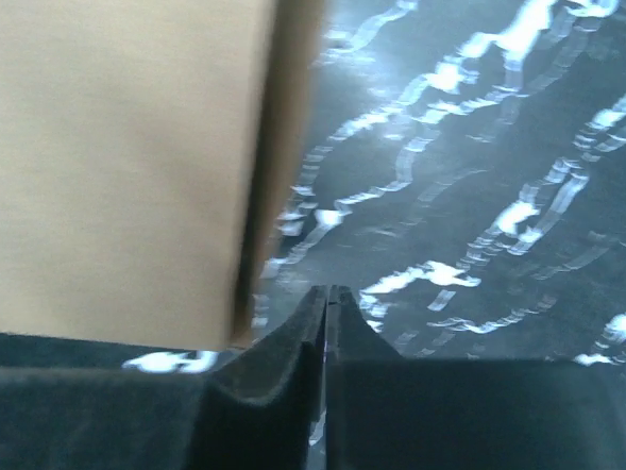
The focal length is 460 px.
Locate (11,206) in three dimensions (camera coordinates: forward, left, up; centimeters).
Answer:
(17.5, 10.9, 1.0)

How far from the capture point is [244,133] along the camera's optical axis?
17.2 cm

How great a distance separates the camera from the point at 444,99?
0.171 meters

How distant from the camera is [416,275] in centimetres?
19.5

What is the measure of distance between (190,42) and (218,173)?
0.046 metres

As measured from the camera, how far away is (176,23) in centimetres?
15.8

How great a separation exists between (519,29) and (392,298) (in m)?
0.116

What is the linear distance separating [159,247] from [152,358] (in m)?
0.051

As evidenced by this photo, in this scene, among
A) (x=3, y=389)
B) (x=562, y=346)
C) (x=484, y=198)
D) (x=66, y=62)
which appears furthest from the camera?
(x=562, y=346)

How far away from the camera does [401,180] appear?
181mm

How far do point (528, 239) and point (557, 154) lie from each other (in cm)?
3.8

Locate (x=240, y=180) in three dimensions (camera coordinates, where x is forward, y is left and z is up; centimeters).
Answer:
(17.7, 2.7, 2.1)

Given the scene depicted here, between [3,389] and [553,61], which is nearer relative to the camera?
[3,389]

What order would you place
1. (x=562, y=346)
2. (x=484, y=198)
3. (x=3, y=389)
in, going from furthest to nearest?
1. (x=562, y=346)
2. (x=484, y=198)
3. (x=3, y=389)

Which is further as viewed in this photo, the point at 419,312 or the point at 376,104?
the point at 419,312

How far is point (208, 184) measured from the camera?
0.177 m

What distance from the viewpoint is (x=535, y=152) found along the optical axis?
7.09 inches

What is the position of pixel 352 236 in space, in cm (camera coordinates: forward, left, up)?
(18.8, -1.6, -0.1)

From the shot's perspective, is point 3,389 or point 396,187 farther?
point 396,187

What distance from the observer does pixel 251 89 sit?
167mm

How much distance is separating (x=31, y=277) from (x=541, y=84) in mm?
210

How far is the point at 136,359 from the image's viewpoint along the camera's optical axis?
0.200m
